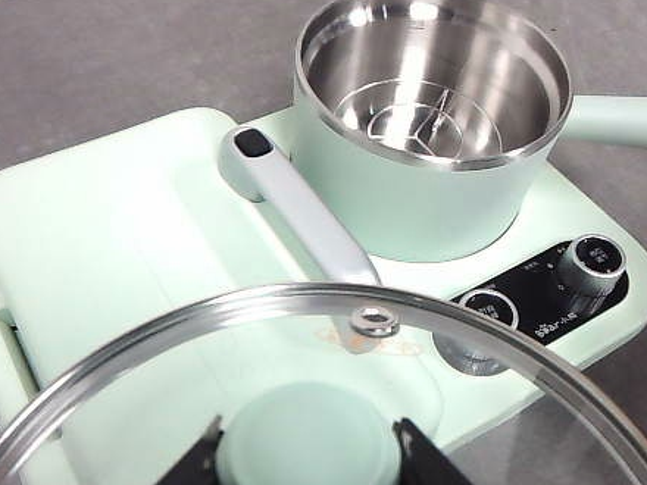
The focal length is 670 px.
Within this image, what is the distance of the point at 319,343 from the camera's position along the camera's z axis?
0.630 ft

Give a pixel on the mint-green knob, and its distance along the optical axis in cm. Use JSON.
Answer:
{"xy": [311, 462], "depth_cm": 10.1}

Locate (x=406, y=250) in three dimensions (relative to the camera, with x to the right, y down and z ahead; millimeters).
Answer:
(49, 5, 394)

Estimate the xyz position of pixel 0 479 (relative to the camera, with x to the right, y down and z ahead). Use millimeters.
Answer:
(-75, 55, 151)

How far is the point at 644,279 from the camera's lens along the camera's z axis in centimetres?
40.7

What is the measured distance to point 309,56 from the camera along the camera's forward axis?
1.303ft

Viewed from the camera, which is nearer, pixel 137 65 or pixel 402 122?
pixel 402 122

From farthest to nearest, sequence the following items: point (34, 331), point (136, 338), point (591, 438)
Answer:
point (34, 331) > point (136, 338) > point (591, 438)

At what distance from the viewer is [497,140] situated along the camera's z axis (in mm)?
442

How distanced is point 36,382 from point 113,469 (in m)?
0.18

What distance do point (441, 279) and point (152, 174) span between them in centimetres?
18.1

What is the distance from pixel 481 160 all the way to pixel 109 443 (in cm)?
23.5

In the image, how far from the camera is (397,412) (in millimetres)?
183

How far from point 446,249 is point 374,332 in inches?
8.46

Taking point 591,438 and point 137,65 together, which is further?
point 137,65

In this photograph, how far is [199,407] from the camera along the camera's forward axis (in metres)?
0.18

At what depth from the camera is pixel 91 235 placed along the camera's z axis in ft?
1.18

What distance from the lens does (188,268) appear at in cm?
35.1
